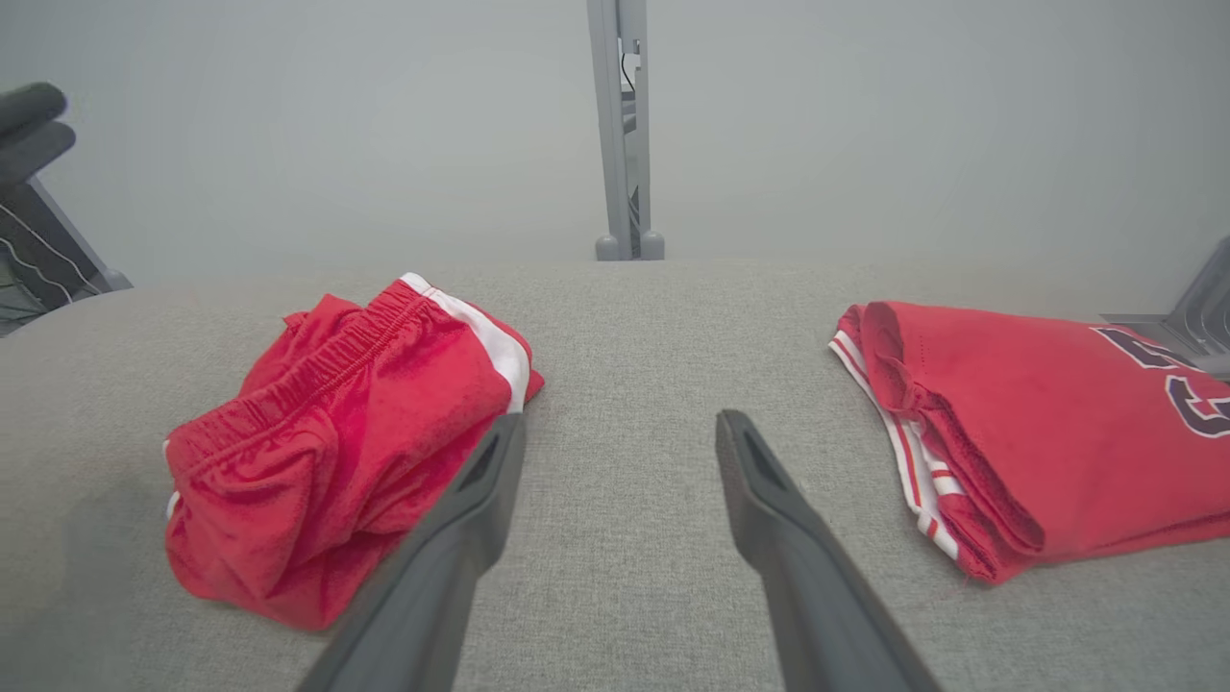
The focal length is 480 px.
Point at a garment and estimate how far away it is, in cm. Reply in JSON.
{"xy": [318, 462], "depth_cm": 17.5}
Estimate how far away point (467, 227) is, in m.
0.802
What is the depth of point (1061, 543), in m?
0.192
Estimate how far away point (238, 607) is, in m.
0.213
